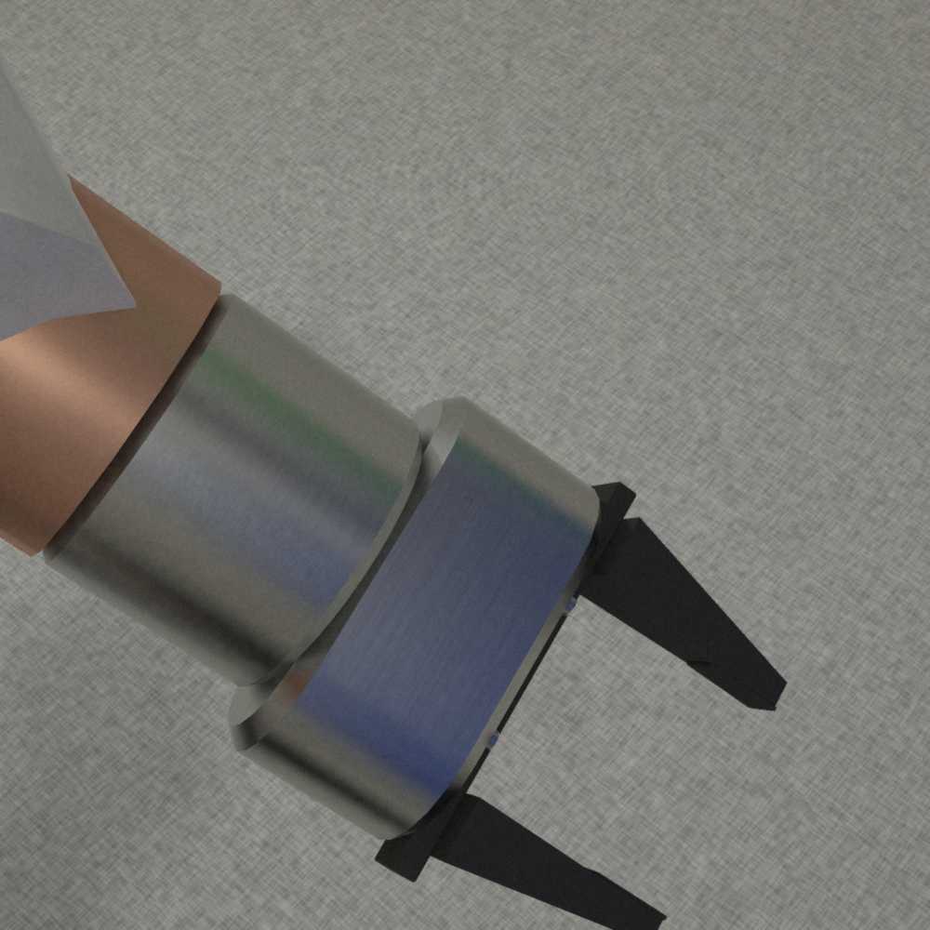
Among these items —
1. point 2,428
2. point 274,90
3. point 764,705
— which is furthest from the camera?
point 274,90

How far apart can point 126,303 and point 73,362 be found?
0.051 ft

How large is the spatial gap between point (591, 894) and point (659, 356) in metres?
1.044

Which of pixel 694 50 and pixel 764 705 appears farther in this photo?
pixel 694 50

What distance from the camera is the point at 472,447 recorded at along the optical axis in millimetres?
341

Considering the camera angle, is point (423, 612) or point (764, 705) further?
point (764, 705)

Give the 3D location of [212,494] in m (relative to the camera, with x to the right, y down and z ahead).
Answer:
(-0.049, 0.006, 0.308)

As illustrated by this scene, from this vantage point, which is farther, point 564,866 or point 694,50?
point 694,50

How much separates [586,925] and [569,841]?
0.062 meters

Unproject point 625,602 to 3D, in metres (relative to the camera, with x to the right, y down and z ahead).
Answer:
(0.037, 0.032, 0.368)

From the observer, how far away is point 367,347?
138.0 centimetres

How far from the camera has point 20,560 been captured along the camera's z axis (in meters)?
1.268

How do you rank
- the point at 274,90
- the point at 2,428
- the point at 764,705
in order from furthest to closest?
1. the point at 274,90
2. the point at 764,705
3. the point at 2,428

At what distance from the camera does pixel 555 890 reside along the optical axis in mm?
350

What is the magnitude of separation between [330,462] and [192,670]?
3.046 ft

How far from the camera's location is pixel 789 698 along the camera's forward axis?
1.196 meters

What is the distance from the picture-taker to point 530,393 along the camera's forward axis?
1.351m

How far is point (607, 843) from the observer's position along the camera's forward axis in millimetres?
1136

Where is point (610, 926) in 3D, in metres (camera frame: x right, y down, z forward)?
(0.033, 0.104, 0.357)

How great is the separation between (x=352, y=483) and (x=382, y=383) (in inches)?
41.12

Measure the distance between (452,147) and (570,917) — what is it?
74.0 cm

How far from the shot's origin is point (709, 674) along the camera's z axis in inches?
15.00

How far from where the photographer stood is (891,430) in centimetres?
132.7
